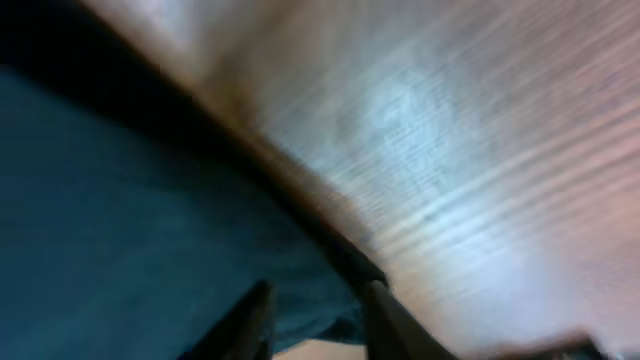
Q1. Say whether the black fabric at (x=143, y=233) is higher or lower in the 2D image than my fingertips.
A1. higher

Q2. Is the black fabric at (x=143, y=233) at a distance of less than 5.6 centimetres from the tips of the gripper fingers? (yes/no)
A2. no

